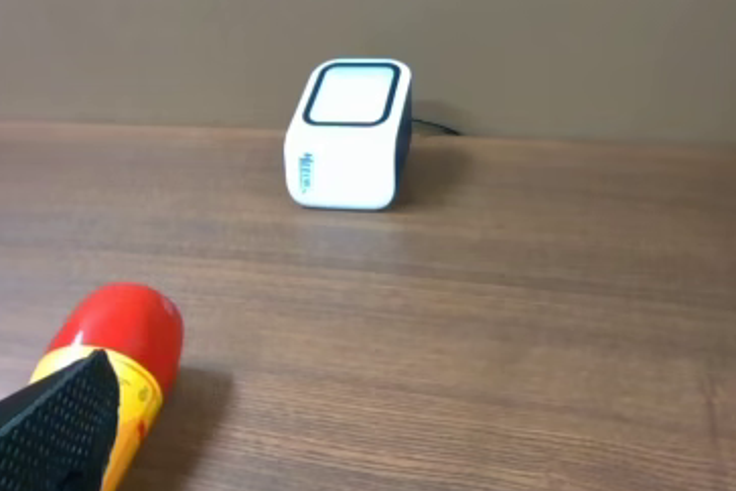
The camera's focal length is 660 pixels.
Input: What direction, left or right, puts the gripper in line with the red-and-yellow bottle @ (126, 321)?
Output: left
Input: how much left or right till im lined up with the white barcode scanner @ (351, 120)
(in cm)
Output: left by 6.8 cm
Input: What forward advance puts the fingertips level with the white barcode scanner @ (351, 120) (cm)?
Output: ~41.4 cm
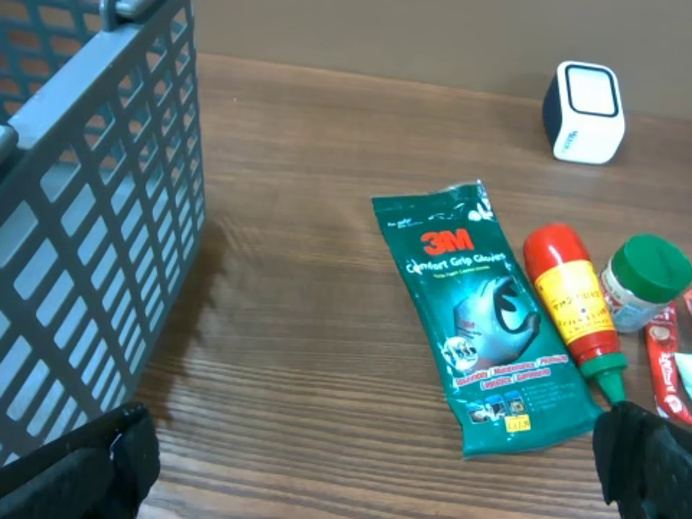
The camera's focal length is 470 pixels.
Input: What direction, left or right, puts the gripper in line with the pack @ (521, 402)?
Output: right
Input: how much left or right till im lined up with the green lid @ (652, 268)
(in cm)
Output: right by 24.4 cm
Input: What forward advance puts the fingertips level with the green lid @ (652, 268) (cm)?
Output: ~30.8 cm
